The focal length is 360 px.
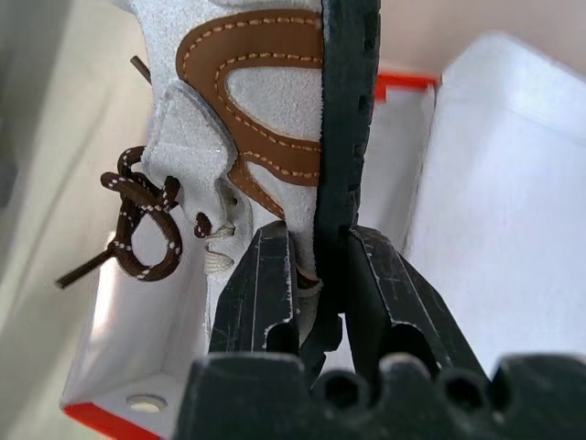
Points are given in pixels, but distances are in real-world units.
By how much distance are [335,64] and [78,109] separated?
34.0 cm

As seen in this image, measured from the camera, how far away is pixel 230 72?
0.255ft

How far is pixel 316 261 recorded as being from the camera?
0.09m

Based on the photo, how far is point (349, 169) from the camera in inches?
3.20

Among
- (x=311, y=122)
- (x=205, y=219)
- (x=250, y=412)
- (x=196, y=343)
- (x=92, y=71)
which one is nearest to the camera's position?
(x=250, y=412)

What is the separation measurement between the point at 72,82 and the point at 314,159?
13.96 inches

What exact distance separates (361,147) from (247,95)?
28 millimetres

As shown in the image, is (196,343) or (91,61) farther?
(91,61)

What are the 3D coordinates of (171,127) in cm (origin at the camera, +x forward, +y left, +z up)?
(9.1, 3.0, 2.4)

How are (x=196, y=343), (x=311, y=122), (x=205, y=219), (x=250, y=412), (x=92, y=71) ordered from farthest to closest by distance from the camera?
(x=92, y=71) → (x=196, y=343) → (x=205, y=219) → (x=311, y=122) → (x=250, y=412)

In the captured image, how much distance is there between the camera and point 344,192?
0.274 feet

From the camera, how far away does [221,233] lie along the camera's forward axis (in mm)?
109

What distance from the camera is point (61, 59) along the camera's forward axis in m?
0.35

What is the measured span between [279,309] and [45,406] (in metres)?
0.32

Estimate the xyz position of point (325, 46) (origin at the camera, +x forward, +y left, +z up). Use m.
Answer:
(0.070, -0.007, 0.034)

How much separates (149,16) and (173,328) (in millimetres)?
229

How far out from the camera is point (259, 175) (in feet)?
0.29

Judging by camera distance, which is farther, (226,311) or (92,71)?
(92,71)

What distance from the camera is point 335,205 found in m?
0.09

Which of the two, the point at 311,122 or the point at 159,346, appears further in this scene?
the point at 159,346

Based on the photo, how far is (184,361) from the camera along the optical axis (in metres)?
0.26

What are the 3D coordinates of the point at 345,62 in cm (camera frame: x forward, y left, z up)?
(7.2, -1.1, 3.2)

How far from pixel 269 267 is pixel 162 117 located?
48 millimetres
